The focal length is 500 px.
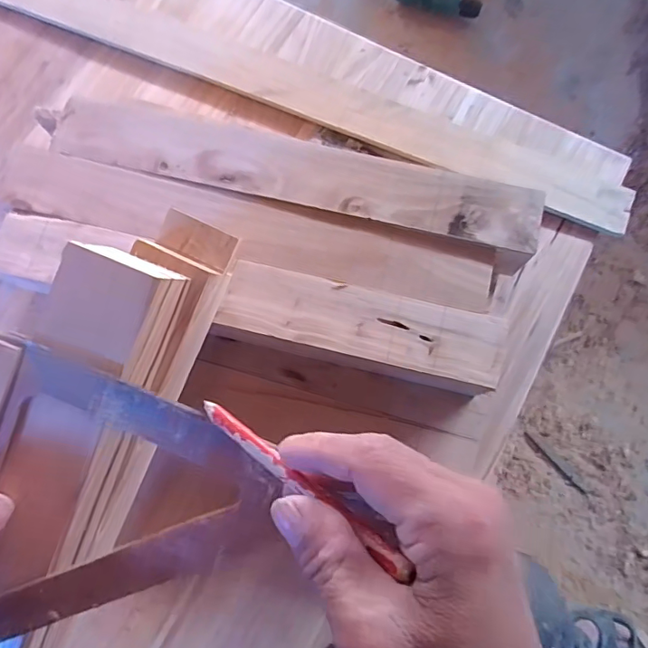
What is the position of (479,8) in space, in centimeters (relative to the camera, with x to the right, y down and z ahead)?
(35.4, -72.0, 114.9)

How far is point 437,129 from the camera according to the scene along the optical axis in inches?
22.32

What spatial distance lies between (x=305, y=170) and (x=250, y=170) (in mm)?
48

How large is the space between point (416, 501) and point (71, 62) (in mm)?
657

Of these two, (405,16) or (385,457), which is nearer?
(385,457)

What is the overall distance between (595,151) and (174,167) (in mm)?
458

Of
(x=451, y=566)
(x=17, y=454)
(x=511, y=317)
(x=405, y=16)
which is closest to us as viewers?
(x=451, y=566)

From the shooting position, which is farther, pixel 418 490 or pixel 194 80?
pixel 194 80

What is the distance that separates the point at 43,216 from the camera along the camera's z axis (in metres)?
0.427

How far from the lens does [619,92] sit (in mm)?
1200

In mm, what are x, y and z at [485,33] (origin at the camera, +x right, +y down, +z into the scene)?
(369, -662, 1149)

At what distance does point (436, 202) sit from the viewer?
1.391 feet

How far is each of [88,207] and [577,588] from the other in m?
1.046

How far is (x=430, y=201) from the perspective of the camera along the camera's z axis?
0.424m

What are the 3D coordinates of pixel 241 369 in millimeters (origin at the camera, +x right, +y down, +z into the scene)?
(-75, 41, 454)

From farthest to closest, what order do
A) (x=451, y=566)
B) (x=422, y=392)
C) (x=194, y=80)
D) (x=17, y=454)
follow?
(x=194, y=80) > (x=422, y=392) > (x=17, y=454) > (x=451, y=566)

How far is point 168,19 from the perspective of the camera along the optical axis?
0.613 m

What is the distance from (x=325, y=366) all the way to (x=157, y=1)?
51.2cm

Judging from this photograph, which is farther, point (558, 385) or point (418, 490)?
point (558, 385)

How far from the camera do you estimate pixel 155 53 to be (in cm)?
60.1

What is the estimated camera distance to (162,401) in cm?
28.9

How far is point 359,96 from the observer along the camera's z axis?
1.902ft

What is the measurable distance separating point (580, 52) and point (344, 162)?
105.3cm
